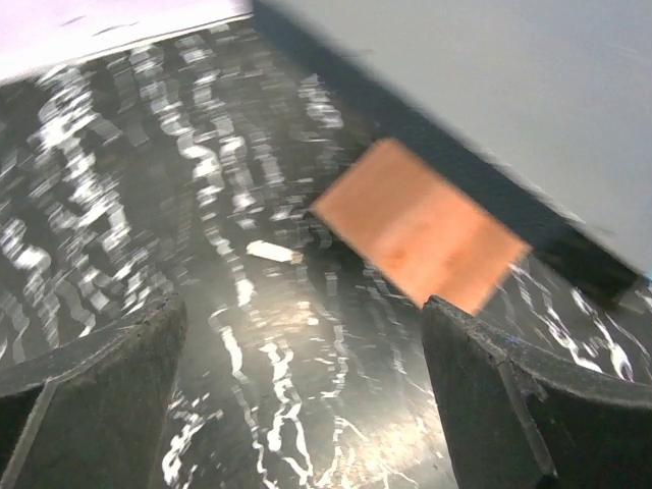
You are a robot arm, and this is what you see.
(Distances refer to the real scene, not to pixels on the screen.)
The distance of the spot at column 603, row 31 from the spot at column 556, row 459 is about 27.0 cm.
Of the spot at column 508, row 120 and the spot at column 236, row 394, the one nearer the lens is the spot at column 508, row 120.
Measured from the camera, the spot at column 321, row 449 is 45.9 cm away.
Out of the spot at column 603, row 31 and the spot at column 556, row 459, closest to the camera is the spot at column 556, row 459.
